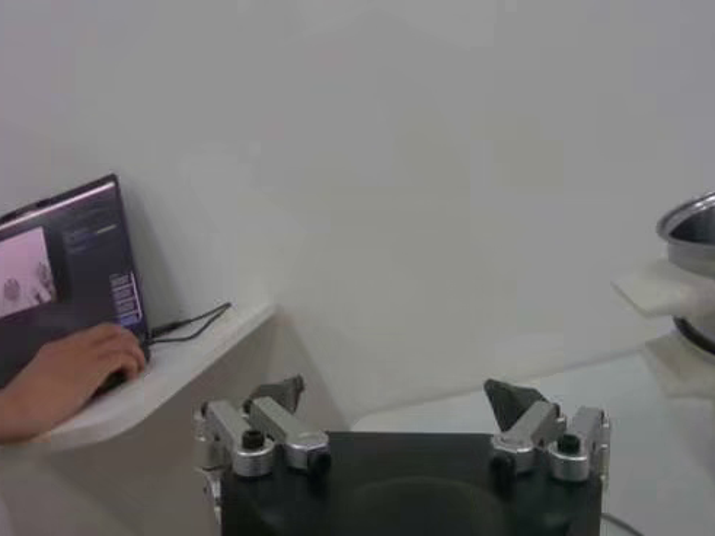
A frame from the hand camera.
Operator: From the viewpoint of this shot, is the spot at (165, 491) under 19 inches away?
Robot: No
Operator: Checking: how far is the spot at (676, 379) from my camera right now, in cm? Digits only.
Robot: 29.2
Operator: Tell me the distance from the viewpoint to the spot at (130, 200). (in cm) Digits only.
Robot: 74.1
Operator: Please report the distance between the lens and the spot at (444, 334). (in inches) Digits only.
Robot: 25.6
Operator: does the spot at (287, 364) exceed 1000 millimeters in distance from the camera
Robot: No
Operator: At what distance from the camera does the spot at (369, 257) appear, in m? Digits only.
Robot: 0.660
